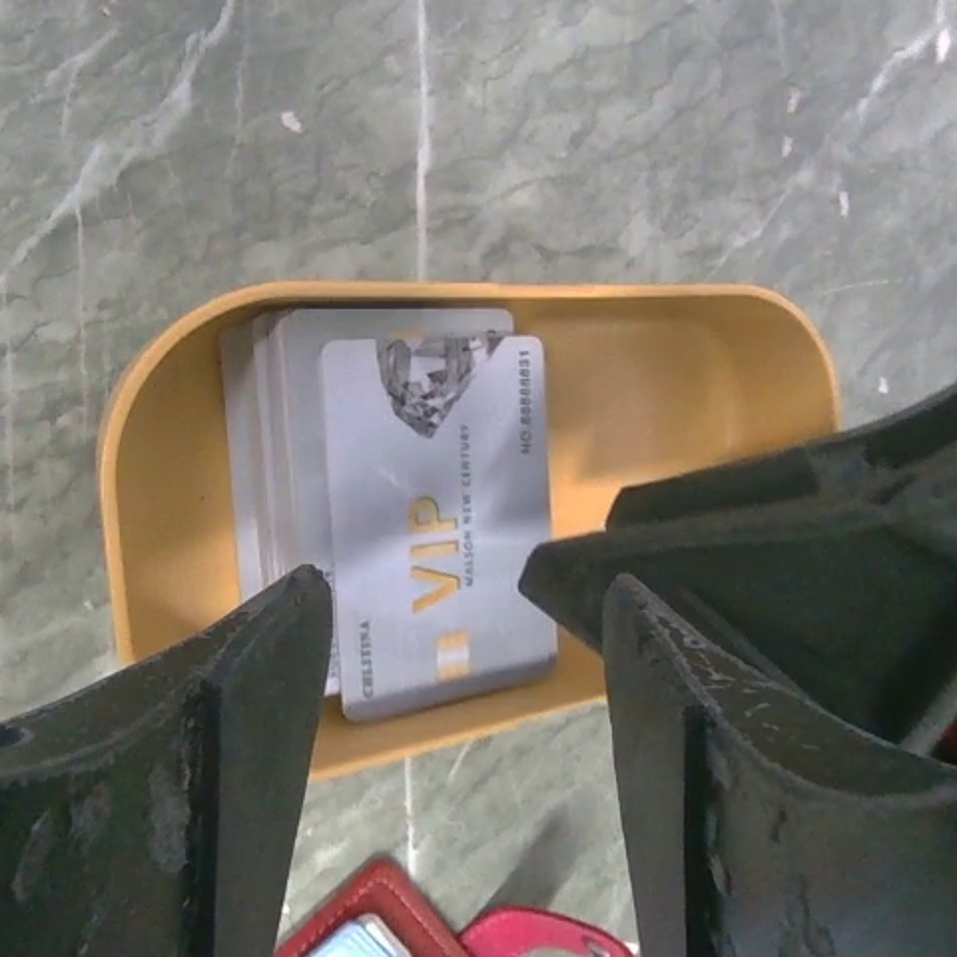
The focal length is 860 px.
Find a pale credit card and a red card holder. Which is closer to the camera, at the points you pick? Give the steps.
Pale credit card: at (435, 399), depth ≈ 19.5 cm
Red card holder: at (381, 896), depth ≈ 23.6 cm
Compare the depths: 19.5 < 23.6
Closer to the camera: pale credit card
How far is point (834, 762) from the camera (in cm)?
7.0
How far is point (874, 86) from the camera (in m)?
0.29
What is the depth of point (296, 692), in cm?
12.5
